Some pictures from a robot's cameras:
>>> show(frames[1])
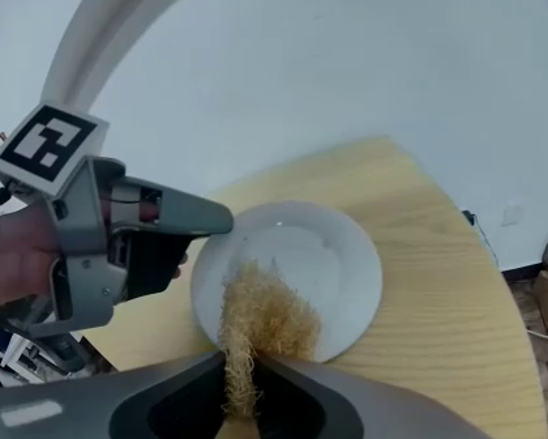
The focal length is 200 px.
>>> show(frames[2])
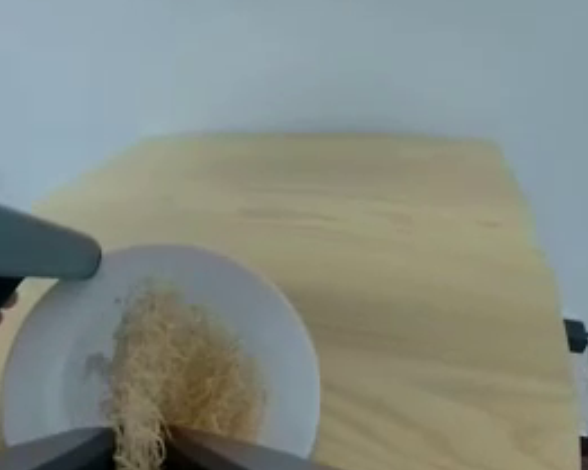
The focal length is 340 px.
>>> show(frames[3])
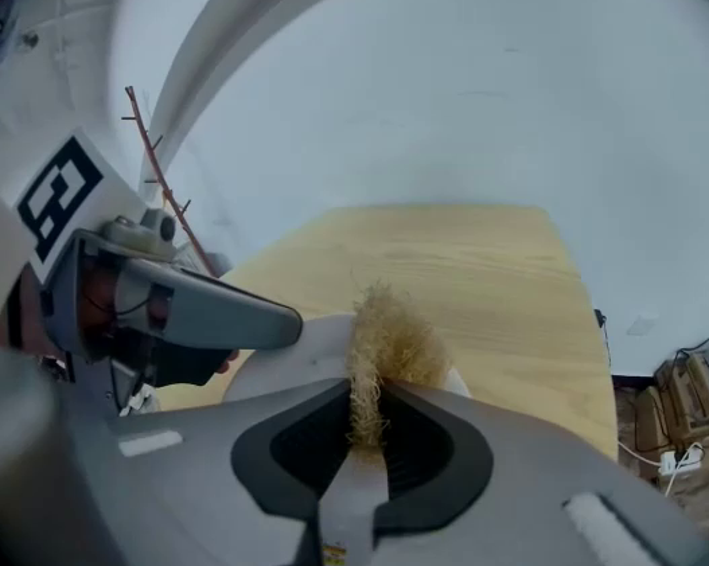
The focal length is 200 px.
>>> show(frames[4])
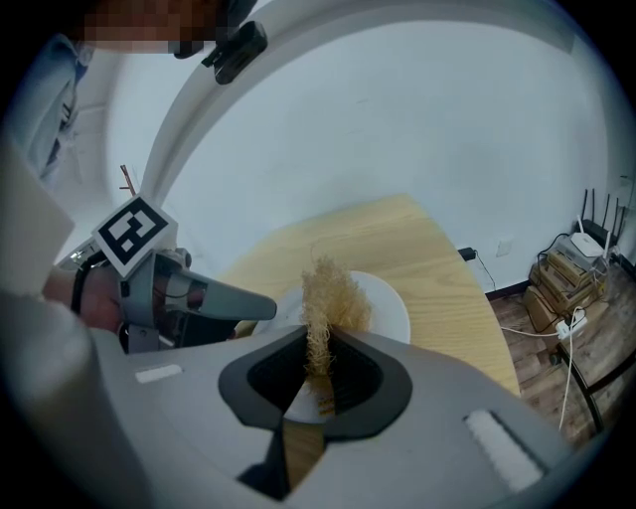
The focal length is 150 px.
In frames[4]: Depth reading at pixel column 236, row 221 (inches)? ~28.6 in
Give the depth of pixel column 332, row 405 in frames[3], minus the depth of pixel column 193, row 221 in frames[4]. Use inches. -30.4 in
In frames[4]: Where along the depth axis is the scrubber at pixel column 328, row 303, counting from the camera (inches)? ~4.1 in
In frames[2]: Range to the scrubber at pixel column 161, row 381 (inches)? ~3.6 in
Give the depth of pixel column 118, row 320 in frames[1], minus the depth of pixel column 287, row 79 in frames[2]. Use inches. -11.5 in
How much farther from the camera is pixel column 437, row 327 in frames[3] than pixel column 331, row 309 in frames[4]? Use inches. 2.7 in
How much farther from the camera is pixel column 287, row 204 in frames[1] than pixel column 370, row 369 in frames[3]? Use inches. 3.5 in
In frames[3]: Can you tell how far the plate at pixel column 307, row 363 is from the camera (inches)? ~4.8 in
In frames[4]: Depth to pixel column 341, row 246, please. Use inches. ~10.9 in
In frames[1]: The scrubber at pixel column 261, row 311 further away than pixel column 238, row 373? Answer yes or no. yes
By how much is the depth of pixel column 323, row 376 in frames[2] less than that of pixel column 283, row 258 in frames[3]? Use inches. 8.6 in
